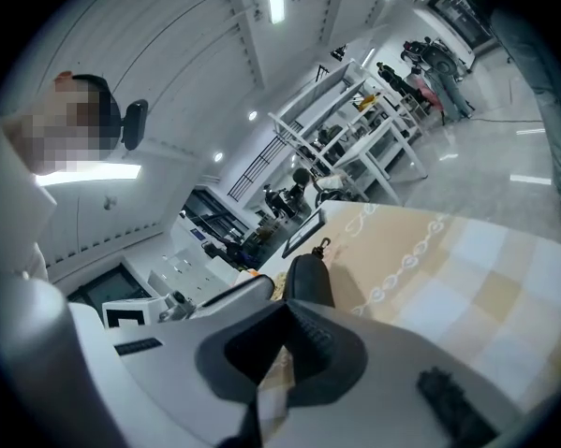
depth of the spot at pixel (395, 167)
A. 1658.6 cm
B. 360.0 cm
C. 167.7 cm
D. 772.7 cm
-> C
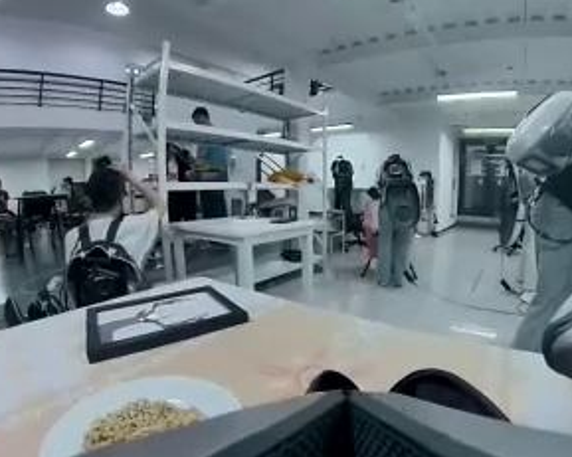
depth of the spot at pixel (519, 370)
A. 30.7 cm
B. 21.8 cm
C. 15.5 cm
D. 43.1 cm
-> B
